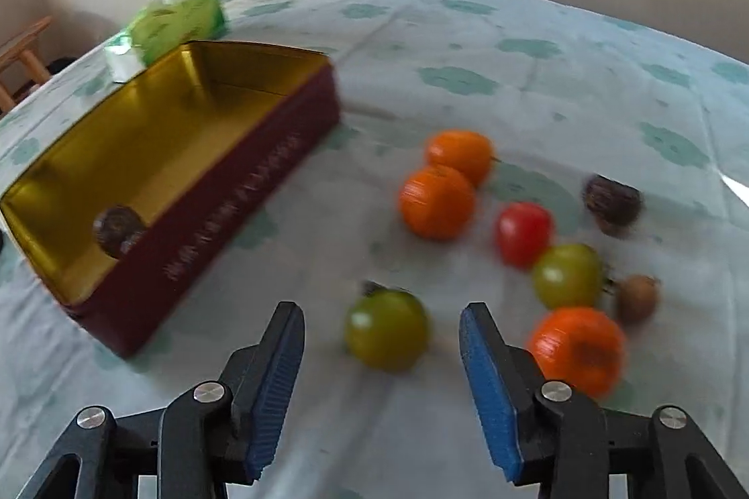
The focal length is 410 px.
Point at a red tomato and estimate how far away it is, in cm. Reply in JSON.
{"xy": [525, 231], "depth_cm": 19.3}
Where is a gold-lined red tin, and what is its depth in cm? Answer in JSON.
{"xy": [250, 167], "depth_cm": 23.1}
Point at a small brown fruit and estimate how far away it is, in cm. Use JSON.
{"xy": [637, 298], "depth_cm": 16.5}
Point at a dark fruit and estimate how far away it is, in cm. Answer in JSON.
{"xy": [612, 200], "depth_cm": 20.0}
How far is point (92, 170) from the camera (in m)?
0.29
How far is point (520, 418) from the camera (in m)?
0.07
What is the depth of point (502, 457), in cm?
6.7
